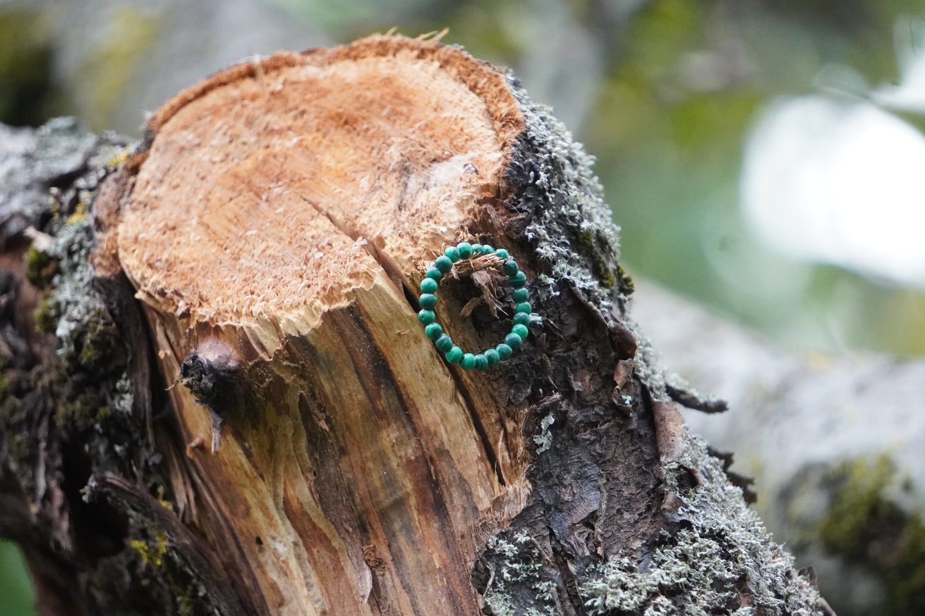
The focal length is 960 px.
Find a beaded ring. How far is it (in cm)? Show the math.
Location: (446, 338)
Endpoints: (457, 244), (490, 365)
Size in pixels = √((490 - 457)² + (365 - 244)²) = 125 px
True size ≈ 2.2 cm
Distance from the camera = focal length × true size / size in pixels = 960 × 2.2 / 125 = 16.9 cm
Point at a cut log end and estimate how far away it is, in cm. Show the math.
Location: (312, 178)
Endpoints: (120, 256), (511, 98)
Size in pixels = √((511 - 120)² + (256 - 98)²) = 422 px
True size ≈ 8.5 cm
Distance from the camera = focal length × true size / size in pixels = 960 × 8.5 / 422 = 19.3 cm
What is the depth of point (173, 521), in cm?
19.2
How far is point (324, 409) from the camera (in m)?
0.176
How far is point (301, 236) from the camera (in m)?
0.186
